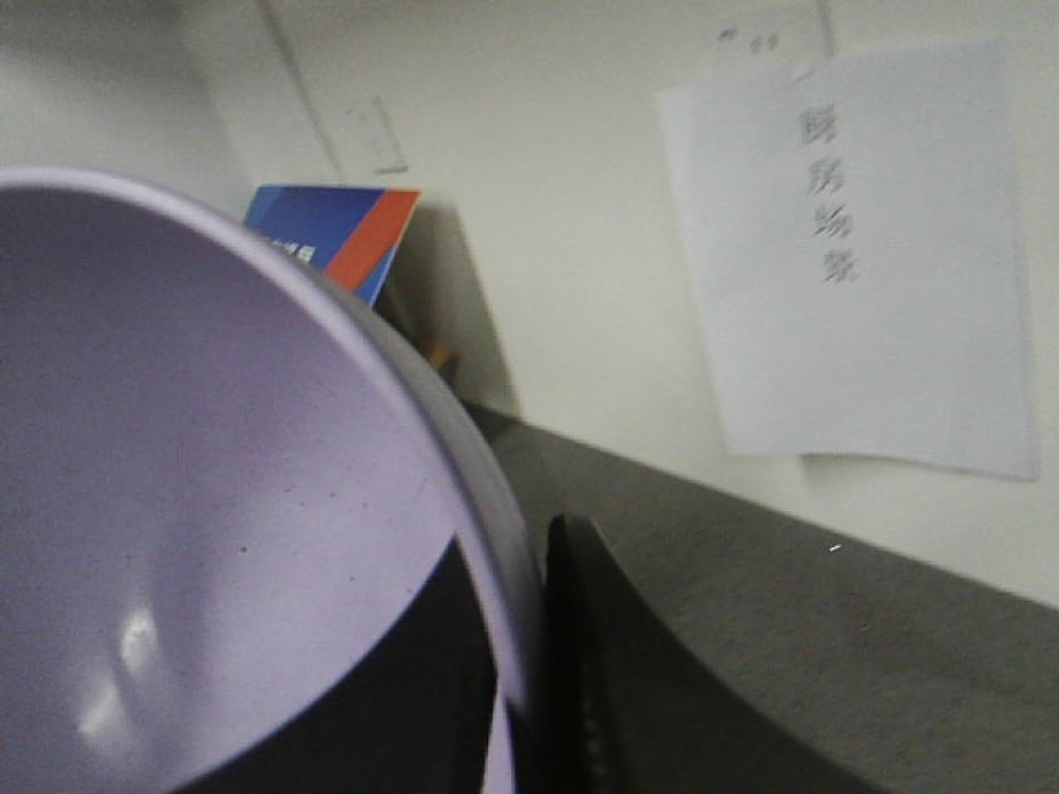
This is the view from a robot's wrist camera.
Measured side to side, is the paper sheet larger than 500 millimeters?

Nope

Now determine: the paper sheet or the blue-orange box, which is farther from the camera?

The blue-orange box

